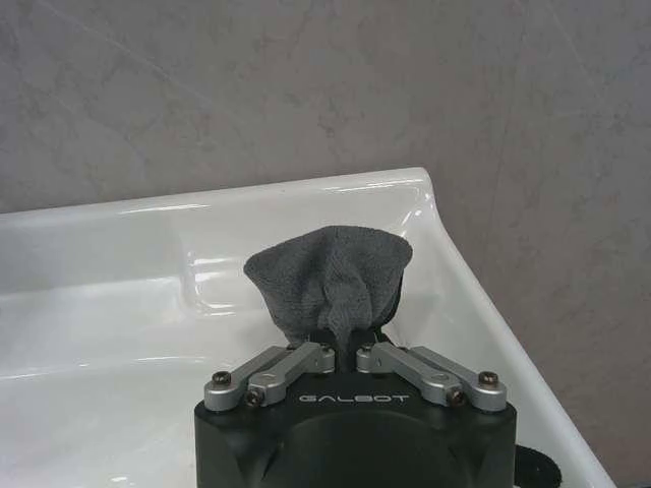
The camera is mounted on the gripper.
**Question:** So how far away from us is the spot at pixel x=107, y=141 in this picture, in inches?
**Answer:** 12.4

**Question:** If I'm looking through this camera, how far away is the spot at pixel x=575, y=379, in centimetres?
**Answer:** 56.1

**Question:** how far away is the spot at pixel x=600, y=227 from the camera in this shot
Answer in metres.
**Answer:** 0.414

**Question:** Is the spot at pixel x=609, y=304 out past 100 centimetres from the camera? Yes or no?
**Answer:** no

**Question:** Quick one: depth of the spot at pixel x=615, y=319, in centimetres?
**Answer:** 49.6

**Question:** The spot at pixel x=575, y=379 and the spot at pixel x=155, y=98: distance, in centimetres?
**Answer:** 62.9

